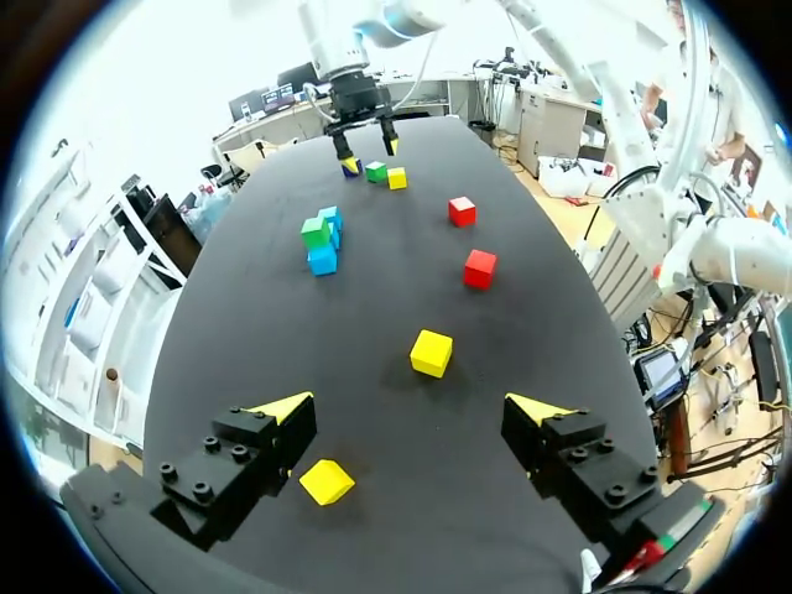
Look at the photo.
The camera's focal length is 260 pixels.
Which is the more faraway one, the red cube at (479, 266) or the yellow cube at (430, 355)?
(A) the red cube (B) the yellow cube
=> (A) the red cube
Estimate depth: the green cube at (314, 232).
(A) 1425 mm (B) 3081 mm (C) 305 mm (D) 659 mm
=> (C) 305 mm
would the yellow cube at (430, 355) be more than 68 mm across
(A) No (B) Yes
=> (A) No
